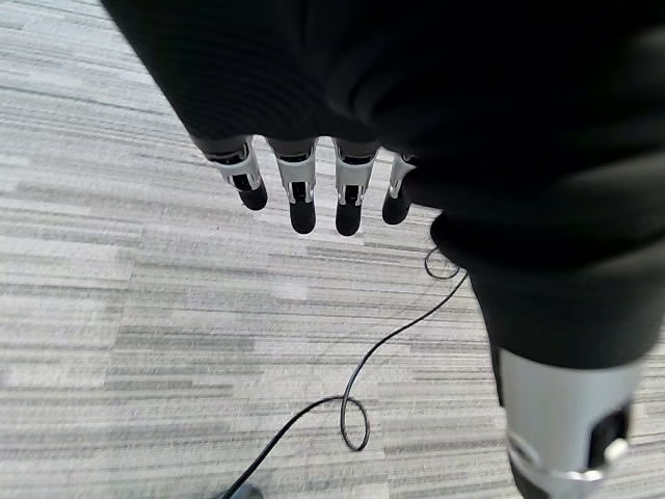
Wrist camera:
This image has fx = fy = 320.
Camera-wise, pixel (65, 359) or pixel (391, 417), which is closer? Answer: Pixel (65, 359).
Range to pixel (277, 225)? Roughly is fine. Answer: 731 mm.
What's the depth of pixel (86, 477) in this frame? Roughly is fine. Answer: 493 mm.
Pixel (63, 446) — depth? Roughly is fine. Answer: 499 mm.
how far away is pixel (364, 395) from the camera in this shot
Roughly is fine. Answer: 653 mm.
